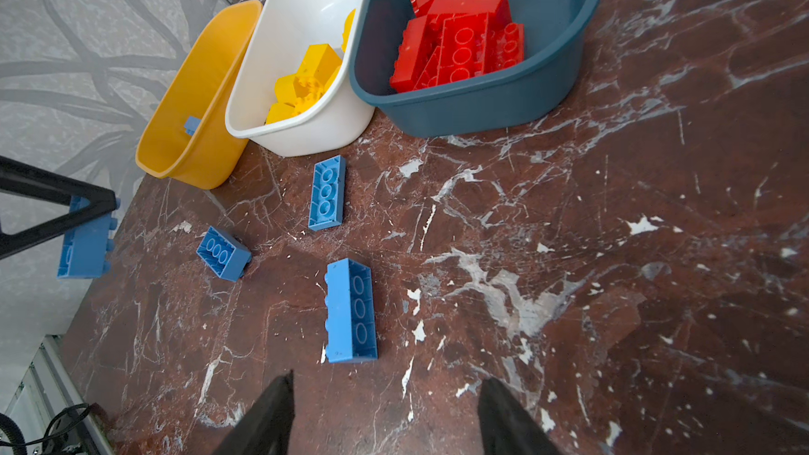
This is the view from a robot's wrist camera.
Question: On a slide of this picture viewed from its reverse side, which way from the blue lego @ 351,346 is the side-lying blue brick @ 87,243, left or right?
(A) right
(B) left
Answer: A

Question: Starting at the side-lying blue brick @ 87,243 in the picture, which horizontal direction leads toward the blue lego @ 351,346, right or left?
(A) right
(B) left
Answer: A

